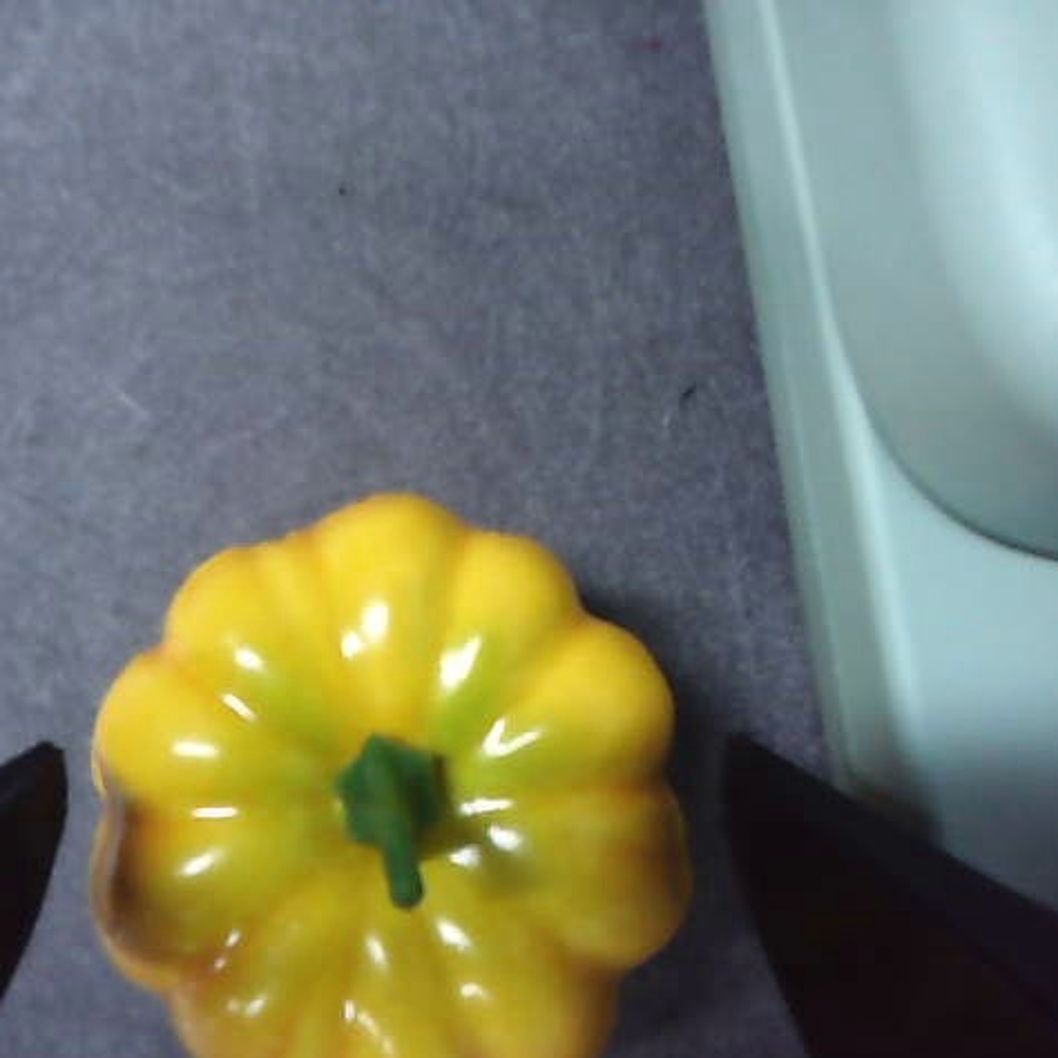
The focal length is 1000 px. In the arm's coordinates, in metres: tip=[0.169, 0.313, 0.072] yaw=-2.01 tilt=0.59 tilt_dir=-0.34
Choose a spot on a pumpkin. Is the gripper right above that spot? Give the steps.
Pumpkin: pixel (393, 795)
Where the gripper would land: (400, 774)
Error right in the picture ≈ 0.000 m
Error up in the picture ≈ -0.002 m
Picture right, in the arm's axes = (cos(yaw), sin(yaw)) = (cos(-2.01), sin(-2.01)) = (-0.425, -0.905)
Picture up, in the arm's axes = (-sin(yaw), cos(yaw)) = (0.905, -0.425)
Move = error right * picture right + error up * picture up = 0.000 * (-0.425, -0.905) + (-0.002) * (0.905, -0.425) = (-0.002, 0.001) m
Goal = tip + move = (0.169, 0.313) + (-0.002, 0.001) = (0.167, 0.314) m
Length of the move = sqrt((-0.002)^2 + 0.001^2) = 0.002 m
Lined up (within 0.02 m)? 0.002 < 0.02, so yes
